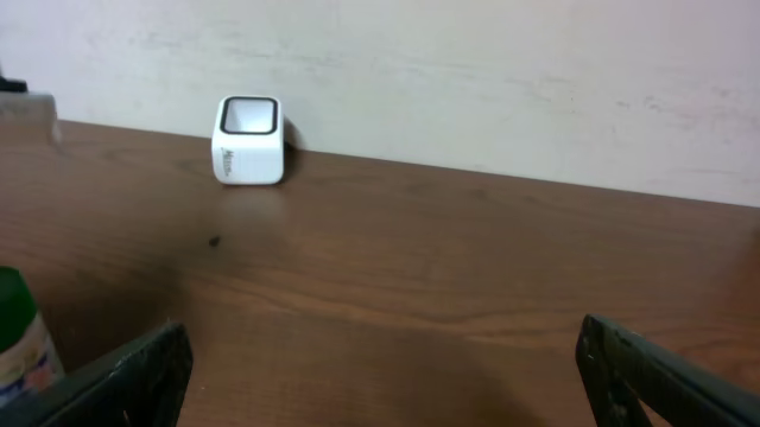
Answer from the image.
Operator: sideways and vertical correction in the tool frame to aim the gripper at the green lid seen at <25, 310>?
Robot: Left 0.176 metres, then down 0.053 metres.
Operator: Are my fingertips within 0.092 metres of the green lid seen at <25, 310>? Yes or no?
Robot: No.
